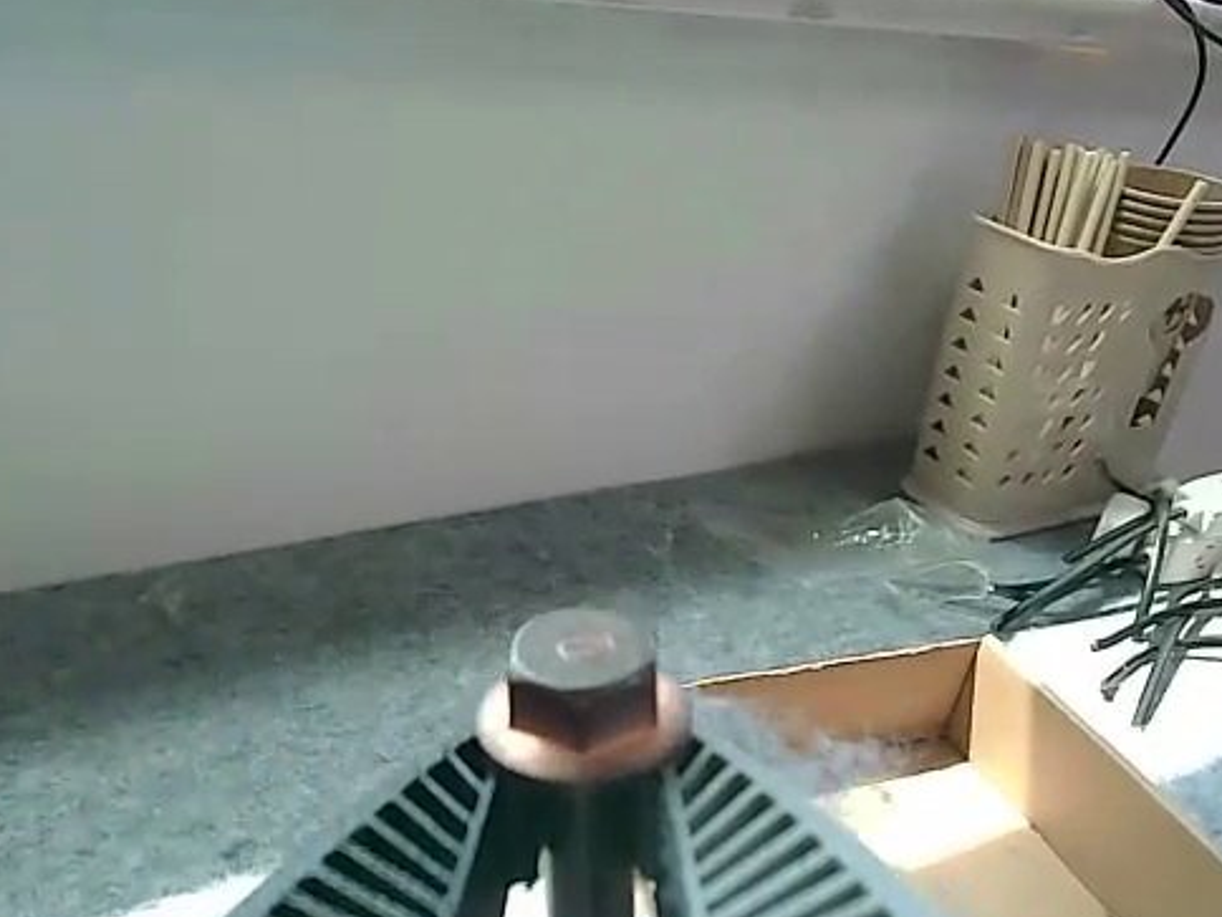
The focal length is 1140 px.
Q: Holding which one near the lens would still let the robot see more of the scene, the beige perforated holder near column 1066, row 354 or the bolt near column 579, row 663?
A: The bolt
Q: Rotating the image by a full turn, which half holds the beige perforated holder near column 1066, row 354, left or right?
A: Right
Q: For a close-range photo scan at the same distance, which of the bolt near column 579, row 663 or the beige perforated holder near column 1066, row 354 would take fewer shots to cover completely?
A: The bolt
